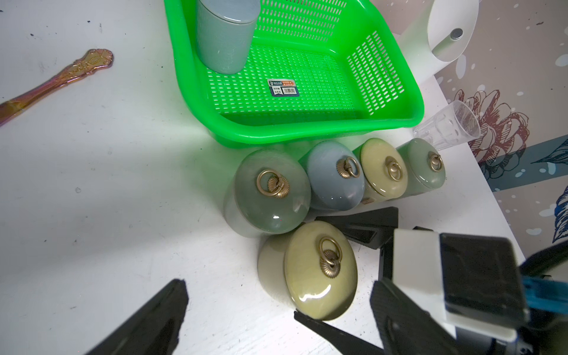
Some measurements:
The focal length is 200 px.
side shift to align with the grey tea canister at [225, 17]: 0.06 metres left.
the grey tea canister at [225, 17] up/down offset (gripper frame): 0.14 metres up.
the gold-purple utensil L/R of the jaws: Left.
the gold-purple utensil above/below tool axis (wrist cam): 0.09 metres up.
